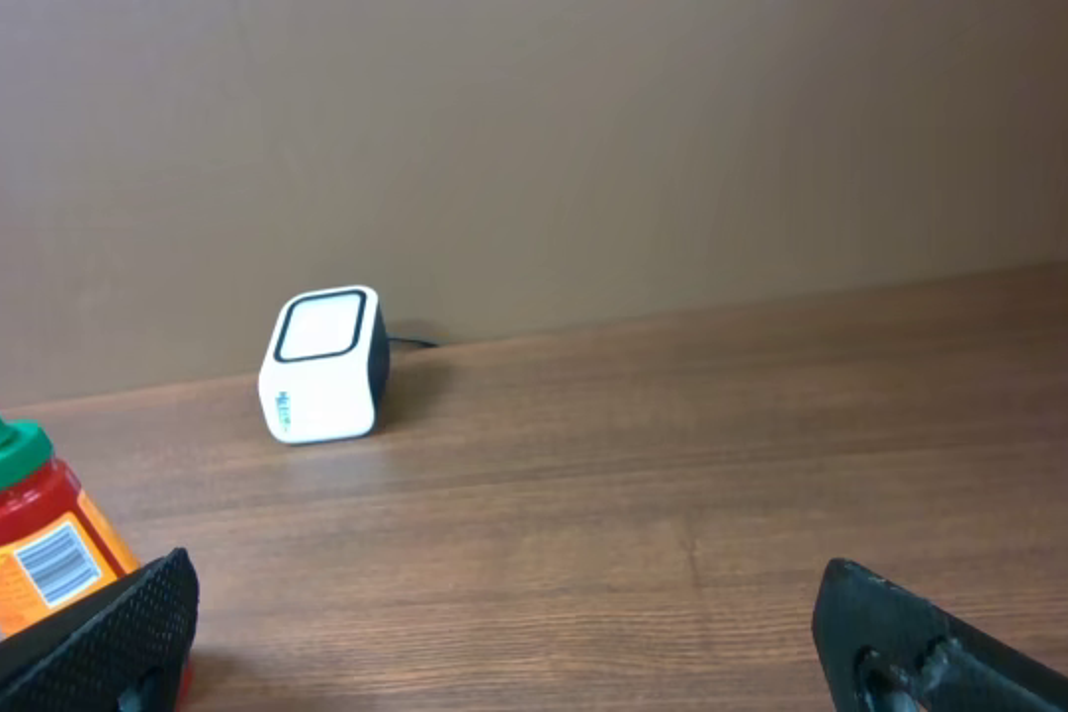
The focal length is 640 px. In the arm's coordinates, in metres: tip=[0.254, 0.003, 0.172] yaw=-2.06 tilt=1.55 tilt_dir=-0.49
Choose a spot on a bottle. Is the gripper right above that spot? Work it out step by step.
Bottle: pixel (24, 533)
Where the gripper would land: below the image
Gap right in the image ≈ -0.126 m
Gap up in the image ≈ 0.053 m
Image right, in the arm's axes = (cos(yaw), sin(yaw)) = (cos(-2.06), sin(-2.06)) = (-0.470, -0.883)
Image up, in the arm's axes = (-sin(yaw), cos(yaw)) = (0.883, -0.470)
Move = gap right * image right + gap up * image up = -0.126 * (-0.470, -0.883) + 0.053 * (0.883, -0.470) = (0.106, 0.086) m
Goal = tip + move = (0.254, 0.003) + (0.106, 0.086) = (0.360, 0.089) m
Length of the move = sqrt(0.106^2 + 0.086^2) = 0.136 m
Lined up (within 0.02 m)? 0.136 >= 0.02, so no
